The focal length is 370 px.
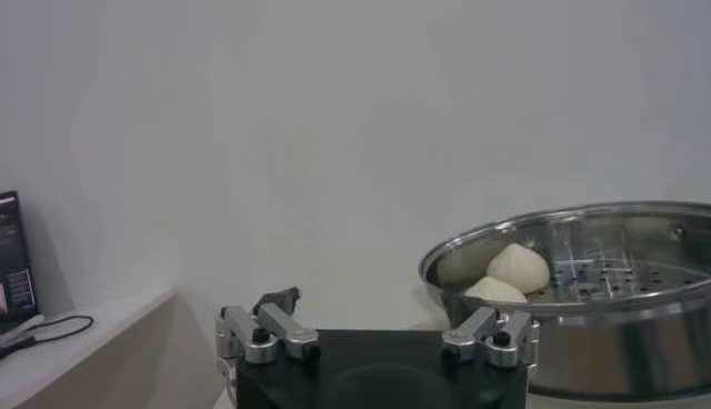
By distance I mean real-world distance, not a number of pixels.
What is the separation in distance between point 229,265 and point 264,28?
449 millimetres

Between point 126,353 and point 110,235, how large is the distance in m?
0.254

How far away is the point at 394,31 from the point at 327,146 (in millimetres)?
232

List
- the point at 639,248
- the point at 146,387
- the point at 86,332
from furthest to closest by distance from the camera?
the point at 146,387
the point at 86,332
the point at 639,248

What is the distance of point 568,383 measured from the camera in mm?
268

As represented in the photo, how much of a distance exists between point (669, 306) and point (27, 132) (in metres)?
1.003

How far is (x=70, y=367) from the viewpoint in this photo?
1.572ft

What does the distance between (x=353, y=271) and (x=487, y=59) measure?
1.475 feet

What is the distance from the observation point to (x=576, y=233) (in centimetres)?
47.9

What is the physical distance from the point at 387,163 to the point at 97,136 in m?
0.565

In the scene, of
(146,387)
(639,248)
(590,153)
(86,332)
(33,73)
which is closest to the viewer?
(639,248)

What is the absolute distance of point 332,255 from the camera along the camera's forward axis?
0.702m

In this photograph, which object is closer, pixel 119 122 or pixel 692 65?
pixel 692 65

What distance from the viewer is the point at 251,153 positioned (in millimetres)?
687

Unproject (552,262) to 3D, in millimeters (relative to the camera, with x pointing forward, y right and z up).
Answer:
(487, 262, -76)

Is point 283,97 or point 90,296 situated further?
point 90,296

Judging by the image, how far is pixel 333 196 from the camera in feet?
2.250

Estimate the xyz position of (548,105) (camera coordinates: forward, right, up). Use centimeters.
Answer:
(62.7, 33.0, 17.4)

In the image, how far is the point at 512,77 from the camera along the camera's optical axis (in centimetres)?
62.7

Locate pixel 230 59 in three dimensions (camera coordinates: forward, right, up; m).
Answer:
(0.666, -0.232, 0.268)

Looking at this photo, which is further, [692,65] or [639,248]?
[692,65]

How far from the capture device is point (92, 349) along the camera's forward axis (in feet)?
1.709

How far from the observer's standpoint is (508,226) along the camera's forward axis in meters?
0.497
